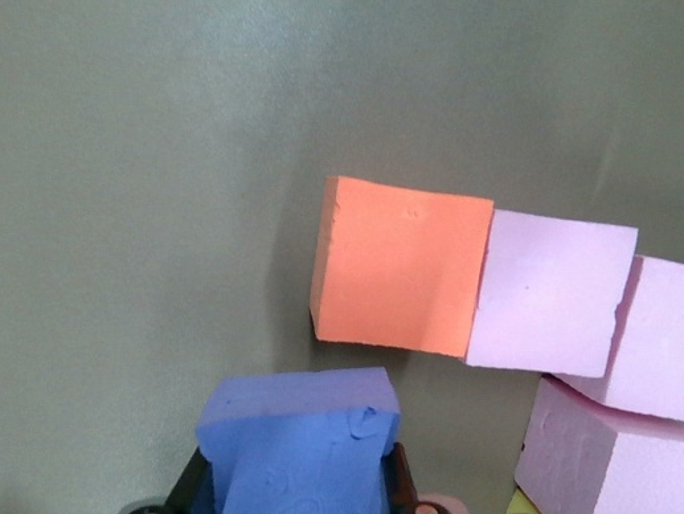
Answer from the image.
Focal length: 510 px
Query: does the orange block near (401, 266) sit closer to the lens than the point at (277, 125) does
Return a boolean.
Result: True
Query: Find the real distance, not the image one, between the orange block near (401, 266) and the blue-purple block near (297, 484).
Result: About 8.6 cm.
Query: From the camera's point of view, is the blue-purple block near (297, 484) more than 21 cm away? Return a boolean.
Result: False
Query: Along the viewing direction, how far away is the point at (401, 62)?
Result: About 24.2 cm.
